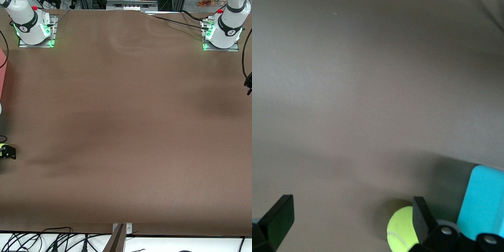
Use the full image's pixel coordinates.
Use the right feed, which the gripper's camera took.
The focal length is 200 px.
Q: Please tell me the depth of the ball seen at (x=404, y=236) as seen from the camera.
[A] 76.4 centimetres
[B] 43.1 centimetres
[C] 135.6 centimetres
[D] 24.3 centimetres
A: D
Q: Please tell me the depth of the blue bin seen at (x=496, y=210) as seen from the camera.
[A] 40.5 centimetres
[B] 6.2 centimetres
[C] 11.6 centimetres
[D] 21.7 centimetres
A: D
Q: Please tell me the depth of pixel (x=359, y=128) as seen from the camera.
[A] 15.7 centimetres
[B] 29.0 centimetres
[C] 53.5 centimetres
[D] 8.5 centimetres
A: B
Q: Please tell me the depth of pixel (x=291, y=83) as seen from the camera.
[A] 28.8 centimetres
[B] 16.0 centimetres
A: A
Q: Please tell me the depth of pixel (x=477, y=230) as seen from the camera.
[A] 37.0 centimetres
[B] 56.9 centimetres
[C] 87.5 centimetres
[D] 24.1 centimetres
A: D
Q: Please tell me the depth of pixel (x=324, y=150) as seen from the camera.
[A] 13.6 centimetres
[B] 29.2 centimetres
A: B
